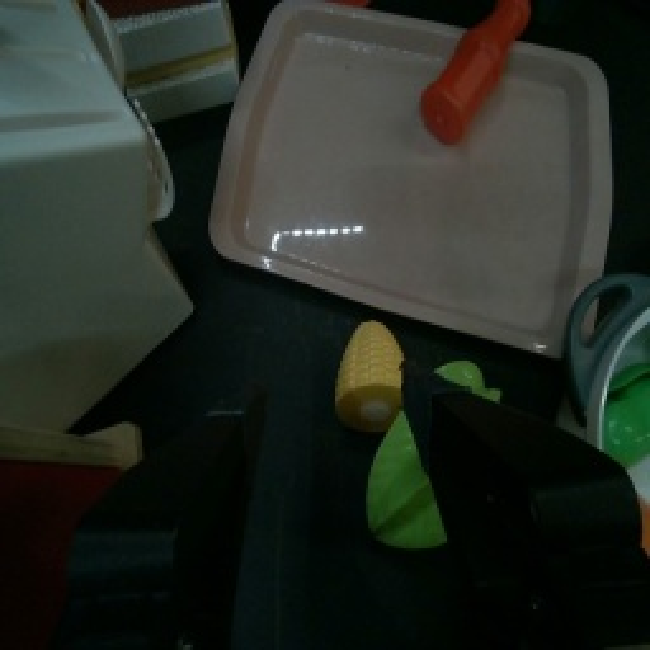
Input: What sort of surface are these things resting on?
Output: A dark, nearly black surface
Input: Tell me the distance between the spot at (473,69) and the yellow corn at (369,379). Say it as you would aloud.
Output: six inches
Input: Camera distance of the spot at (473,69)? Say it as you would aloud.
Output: nine inches
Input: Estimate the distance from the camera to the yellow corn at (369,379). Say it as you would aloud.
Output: seven inches
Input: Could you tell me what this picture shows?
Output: A dim view past black gripper fingers shows a yellow toy corn cob, a green leaf-like piece, a pale tray with an orange-red object on it, a white boxy item and part of a container holding something green.
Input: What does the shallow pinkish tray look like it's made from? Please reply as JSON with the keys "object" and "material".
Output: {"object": "tray", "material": "plastic"}
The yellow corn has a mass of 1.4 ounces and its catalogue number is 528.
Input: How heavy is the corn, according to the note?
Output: The corn has a mass of 1.4 ounces.
